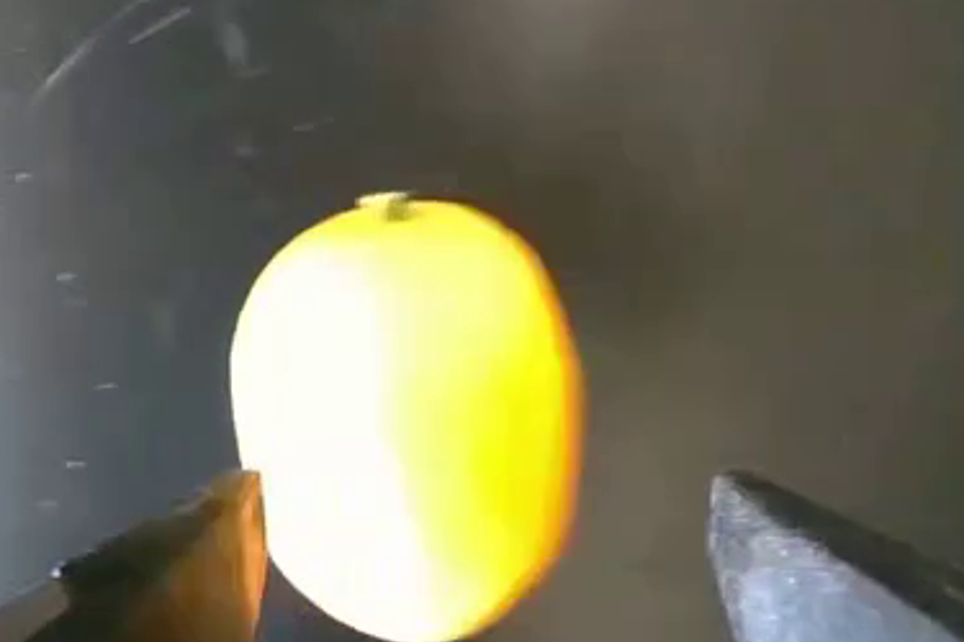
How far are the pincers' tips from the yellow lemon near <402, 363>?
1.0 inches, roughly.
